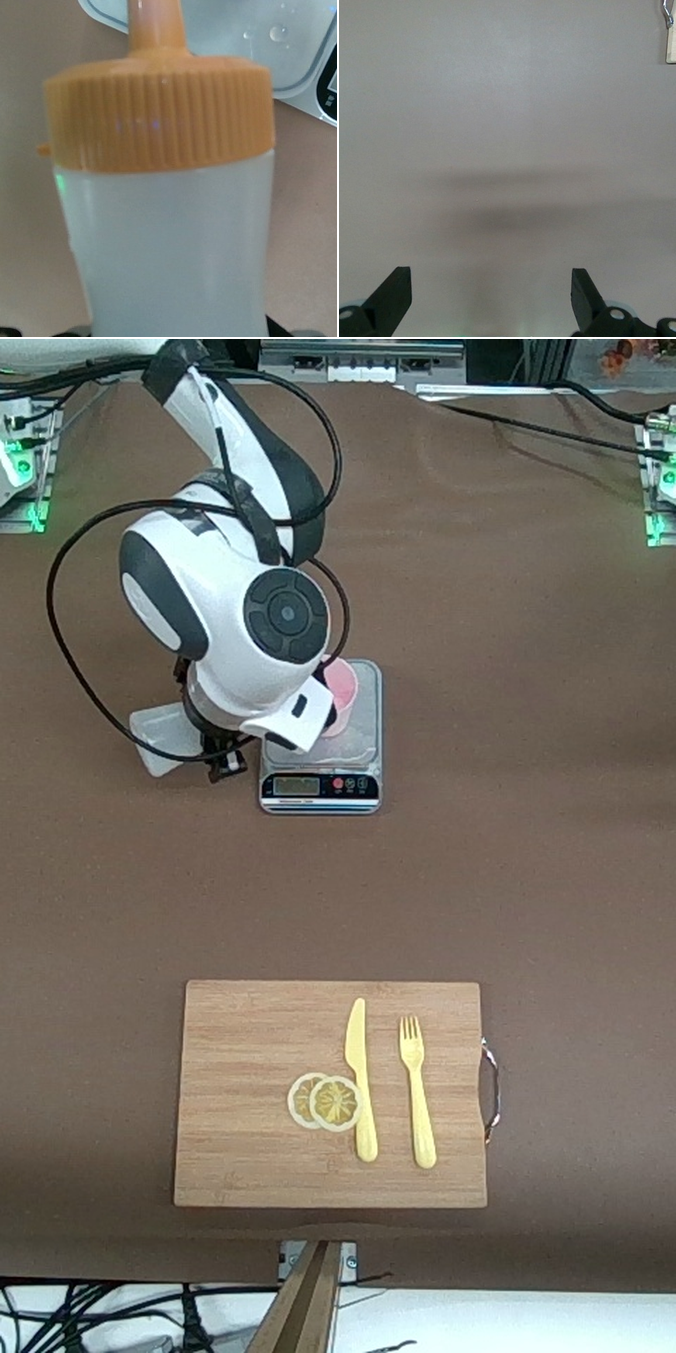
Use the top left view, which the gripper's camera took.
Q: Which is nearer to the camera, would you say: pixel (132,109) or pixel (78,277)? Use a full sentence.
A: The nearer to the camera, of pixel (132,109) and pixel (78,277), is pixel (132,109).
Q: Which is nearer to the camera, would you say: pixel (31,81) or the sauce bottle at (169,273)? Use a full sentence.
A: The nearer to the camera, of pixel (31,81) and the sauce bottle at (169,273), is the sauce bottle at (169,273).
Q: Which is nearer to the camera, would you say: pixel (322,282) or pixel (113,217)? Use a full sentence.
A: The nearer to the camera, of pixel (322,282) and pixel (113,217), is pixel (113,217).
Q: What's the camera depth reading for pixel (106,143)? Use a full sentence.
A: In this image, the depth of pixel (106,143) is roughly 7.0 centimeters.
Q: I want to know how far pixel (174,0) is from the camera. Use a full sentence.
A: From where the picture was taken, pixel (174,0) is about 8.5 centimeters away.
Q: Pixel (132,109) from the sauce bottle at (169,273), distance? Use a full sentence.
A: distance from pixel (132,109) to the sauce bottle at (169,273) is roughly 3.2 centimeters
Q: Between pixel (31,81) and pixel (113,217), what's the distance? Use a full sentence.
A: The straight-line distance between pixel (31,81) and pixel (113,217) is 27.0 centimeters.
